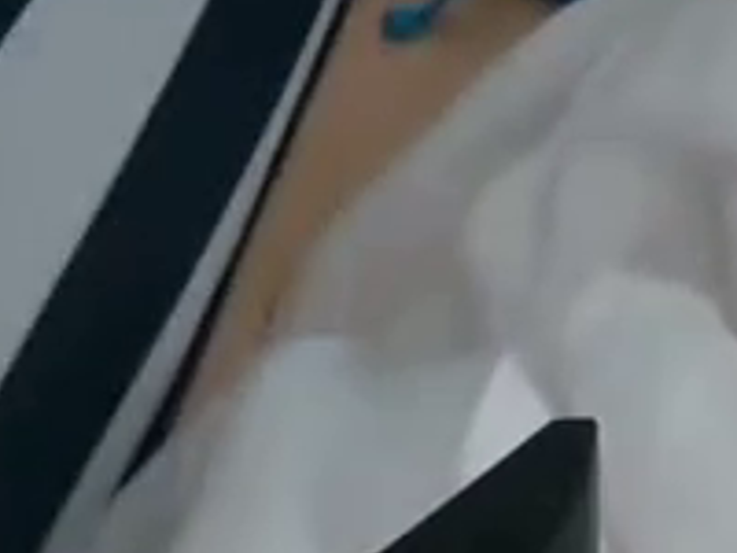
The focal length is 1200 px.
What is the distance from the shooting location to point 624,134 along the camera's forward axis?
31.6cm

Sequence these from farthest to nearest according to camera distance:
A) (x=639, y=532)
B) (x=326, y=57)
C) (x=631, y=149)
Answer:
1. (x=326, y=57)
2. (x=631, y=149)
3. (x=639, y=532)

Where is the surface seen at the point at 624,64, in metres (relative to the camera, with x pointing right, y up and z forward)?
(0.070, 0.058, 0.320)

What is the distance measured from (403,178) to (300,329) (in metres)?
0.057

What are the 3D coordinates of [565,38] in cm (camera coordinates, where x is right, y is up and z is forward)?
(5.8, 7.0, 34.9)

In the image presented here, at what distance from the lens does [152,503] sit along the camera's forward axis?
334 millimetres

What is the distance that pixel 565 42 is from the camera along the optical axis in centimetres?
34.9

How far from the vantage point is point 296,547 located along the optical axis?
0.239 m

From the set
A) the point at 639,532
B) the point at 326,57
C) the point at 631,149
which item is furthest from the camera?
the point at 326,57

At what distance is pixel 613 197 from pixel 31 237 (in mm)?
142

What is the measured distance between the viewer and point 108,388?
0.339 meters

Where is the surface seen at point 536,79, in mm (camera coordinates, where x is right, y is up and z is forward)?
(50, 59, 353)

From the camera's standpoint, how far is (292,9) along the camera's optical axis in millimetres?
399

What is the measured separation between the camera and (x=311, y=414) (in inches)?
10.95

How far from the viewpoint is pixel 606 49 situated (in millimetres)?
332

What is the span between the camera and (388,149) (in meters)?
0.421

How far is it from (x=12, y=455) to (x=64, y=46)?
9.7cm

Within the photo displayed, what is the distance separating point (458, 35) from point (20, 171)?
8.38 inches

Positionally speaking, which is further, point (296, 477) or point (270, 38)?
point (270, 38)

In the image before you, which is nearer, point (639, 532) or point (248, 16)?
point (639, 532)

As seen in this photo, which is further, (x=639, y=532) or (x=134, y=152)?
(x=134, y=152)

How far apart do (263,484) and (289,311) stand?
0.459ft

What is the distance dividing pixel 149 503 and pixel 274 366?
58 millimetres
